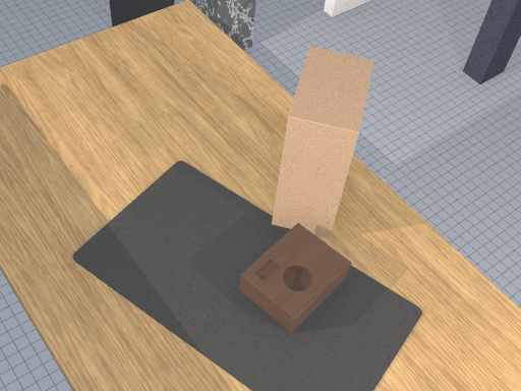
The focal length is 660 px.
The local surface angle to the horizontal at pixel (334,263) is 0°.
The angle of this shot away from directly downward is 39°.
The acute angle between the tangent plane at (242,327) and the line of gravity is 90°.
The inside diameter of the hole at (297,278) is 1.6 inches.
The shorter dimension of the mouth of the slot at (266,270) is 0.7 inches.
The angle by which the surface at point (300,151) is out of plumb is 0°.
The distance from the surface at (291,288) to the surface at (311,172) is 6.4 inches.
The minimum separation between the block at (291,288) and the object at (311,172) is 0.6 inches.
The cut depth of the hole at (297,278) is 0.5 inches.
